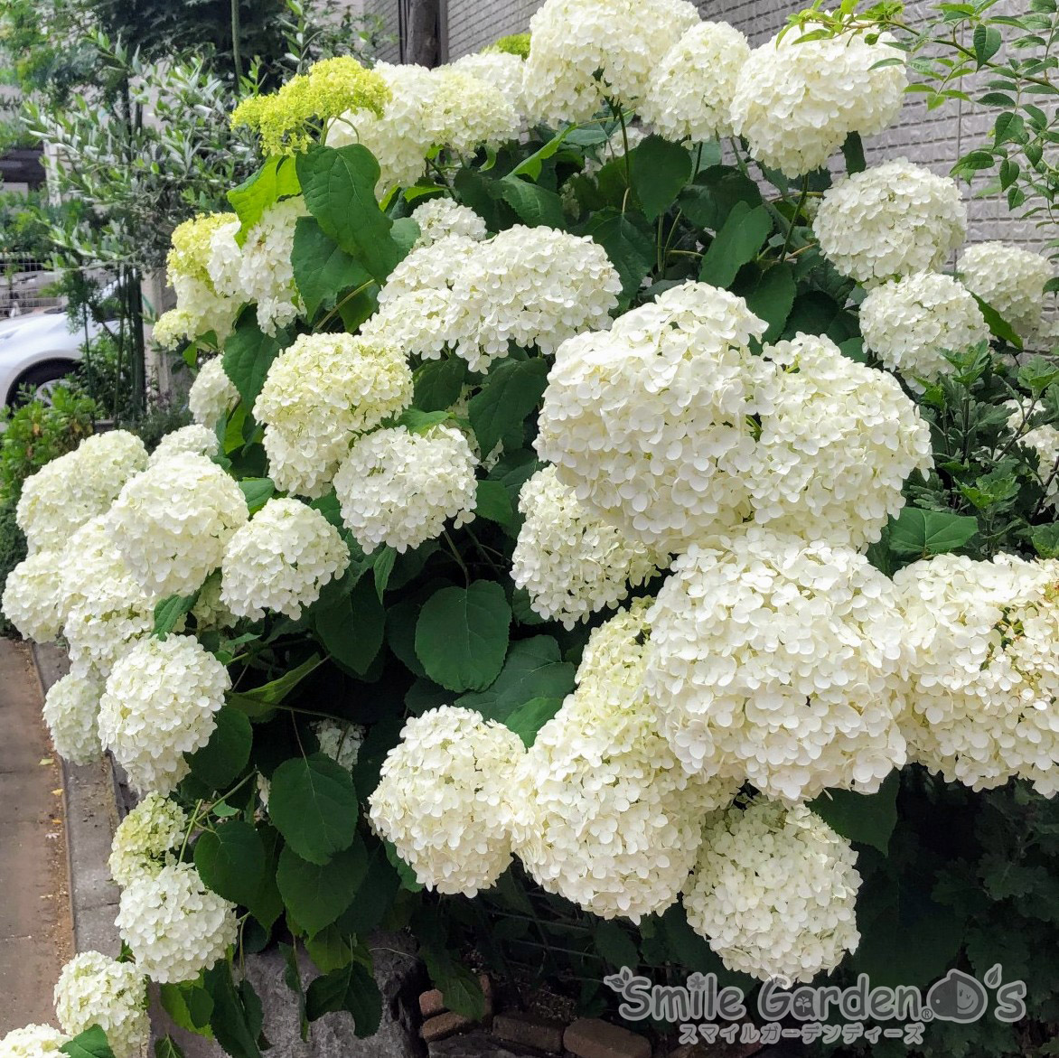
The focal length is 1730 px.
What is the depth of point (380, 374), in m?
1.720
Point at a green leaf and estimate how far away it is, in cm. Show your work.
Location: (349, 203)
Endpoints: (319, 147), (387, 276)
Size in the image = √((387 − 319)² + (276 − 147)²) = 146 px
Real size ≈ 16.0 cm
Distance from the camera = focal length × real size ÷ size in the image = 1730 × 16.0 ÷ 146 = 189.6 cm
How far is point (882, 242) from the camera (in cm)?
182.1
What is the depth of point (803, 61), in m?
1.783
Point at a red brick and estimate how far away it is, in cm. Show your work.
Location: (529, 1031)
Endpoints: (492, 1022), (561, 1039)
Size in the image = √((561 − 492)² + (1039 − 1022)²) = 71 px
Real size ≈ 8.7 cm
Distance from the camera = focal length × real size ÷ size in the image = 1730 × 8.7 ÷ 71 = 212.0 cm
